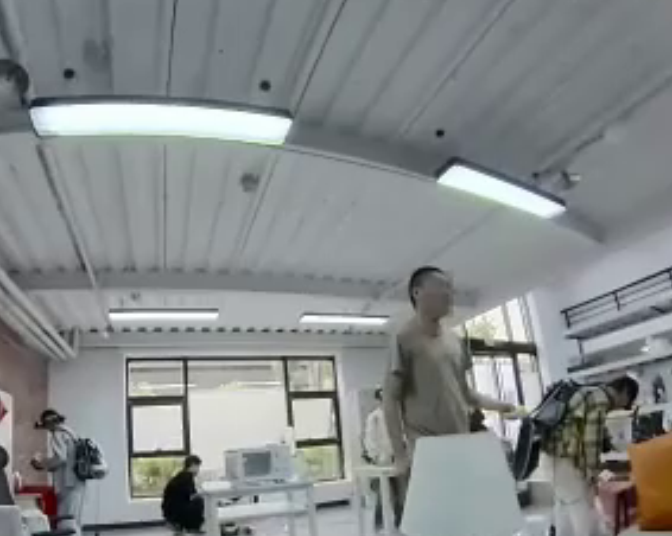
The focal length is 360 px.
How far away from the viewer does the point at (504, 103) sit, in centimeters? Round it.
237 cm
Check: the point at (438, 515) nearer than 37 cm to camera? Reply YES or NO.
NO
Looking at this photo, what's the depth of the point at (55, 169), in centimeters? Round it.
208 cm
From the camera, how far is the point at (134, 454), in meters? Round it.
3.68 m
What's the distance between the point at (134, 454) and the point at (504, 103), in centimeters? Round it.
517 cm
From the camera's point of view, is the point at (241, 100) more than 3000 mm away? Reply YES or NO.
NO
